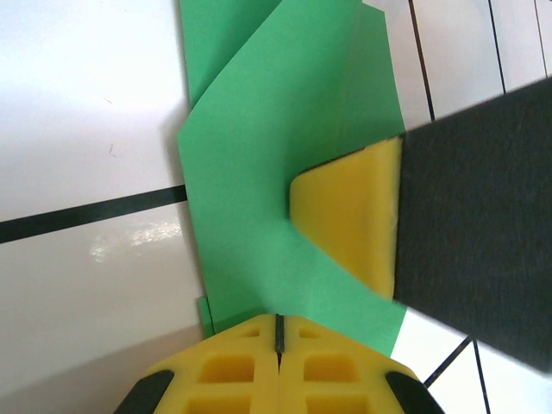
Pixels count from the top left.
[INFO] the point at (x=107, y=348) depth (from camera) (cm): 7.3
[INFO] camera range to the point at (x=401, y=53) (cm): 15.0
[INFO] farthest of the point at (x=459, y=306) and the point at (x=359, y=333): point at (x=359, y=333)
[INFO] the point at (x=338, y=19) distance from lens (cm): 12.1
[INFO] closer one (the point at (x=254, y=15), the point at (x=511, y=164)): point at (x=511, y=164)
